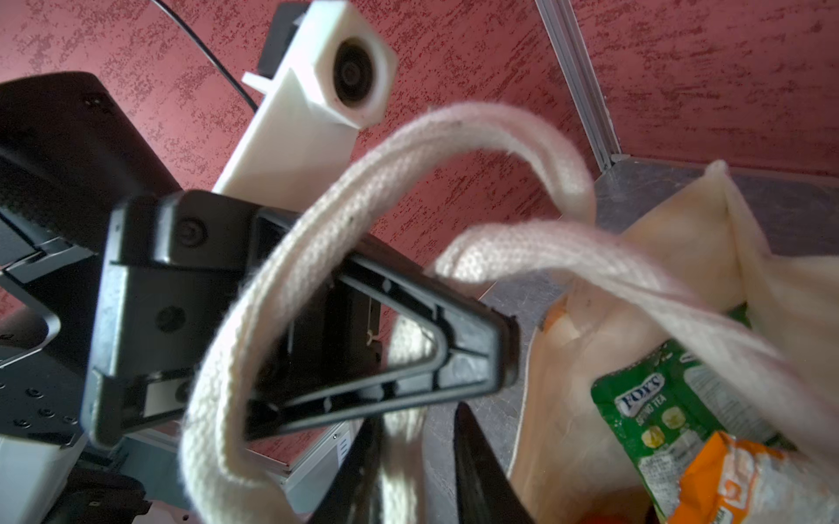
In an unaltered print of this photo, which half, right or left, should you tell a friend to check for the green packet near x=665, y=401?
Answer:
Right
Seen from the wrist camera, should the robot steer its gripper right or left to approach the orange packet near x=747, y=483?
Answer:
Right
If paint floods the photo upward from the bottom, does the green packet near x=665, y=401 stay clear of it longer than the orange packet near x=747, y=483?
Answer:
Yes
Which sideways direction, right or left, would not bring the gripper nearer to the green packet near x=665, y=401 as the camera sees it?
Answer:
Left
